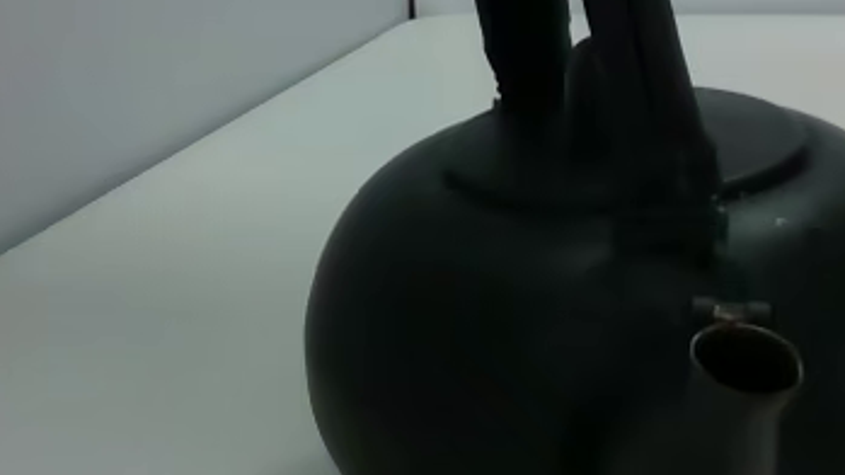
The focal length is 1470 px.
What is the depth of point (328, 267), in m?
0.32
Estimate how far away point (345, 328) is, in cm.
30.0
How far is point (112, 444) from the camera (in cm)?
39.9
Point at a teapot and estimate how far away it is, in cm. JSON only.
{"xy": [637, 340], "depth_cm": 25.6}
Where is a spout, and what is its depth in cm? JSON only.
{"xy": [693, 466], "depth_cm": 24.7}
